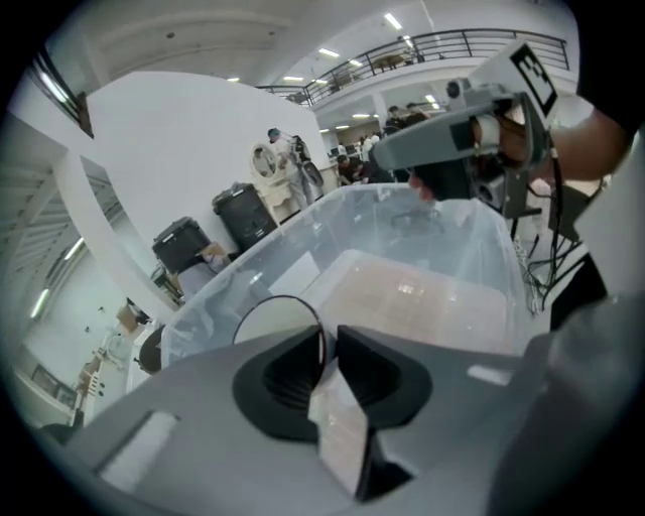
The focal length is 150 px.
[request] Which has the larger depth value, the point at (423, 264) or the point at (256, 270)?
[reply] The point at (423, 264) is further away.
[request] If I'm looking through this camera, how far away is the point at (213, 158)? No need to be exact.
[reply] It's 175 cm away.
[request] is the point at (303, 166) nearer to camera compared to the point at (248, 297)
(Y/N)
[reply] N
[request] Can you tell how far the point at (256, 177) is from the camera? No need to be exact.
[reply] Roughly 234 cm.
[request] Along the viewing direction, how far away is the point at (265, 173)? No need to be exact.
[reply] The depth is 245 cm.
